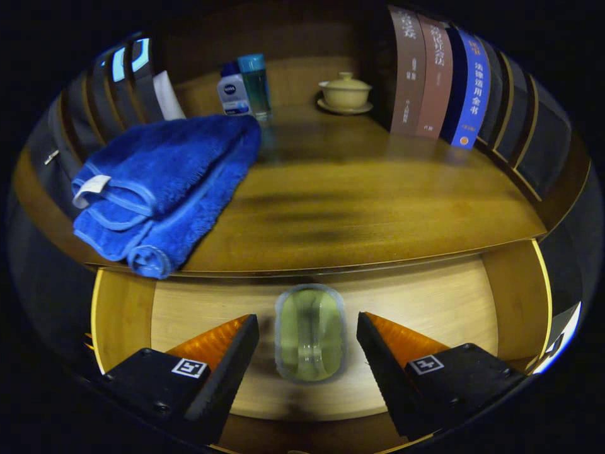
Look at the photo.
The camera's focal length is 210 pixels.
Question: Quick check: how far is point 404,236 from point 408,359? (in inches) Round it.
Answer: 3 in or so.

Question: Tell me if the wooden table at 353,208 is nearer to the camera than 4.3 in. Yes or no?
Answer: No.

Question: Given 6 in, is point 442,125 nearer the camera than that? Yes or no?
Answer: No.

